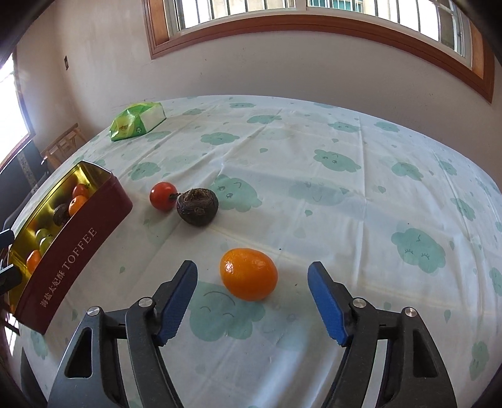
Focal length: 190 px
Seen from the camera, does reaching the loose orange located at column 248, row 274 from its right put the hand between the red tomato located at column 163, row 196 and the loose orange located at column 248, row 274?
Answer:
No
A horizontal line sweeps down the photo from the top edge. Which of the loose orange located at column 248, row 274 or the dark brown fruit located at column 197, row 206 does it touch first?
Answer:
The dark brown fruit
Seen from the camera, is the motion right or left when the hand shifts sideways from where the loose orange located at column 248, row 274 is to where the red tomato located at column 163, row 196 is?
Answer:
Left
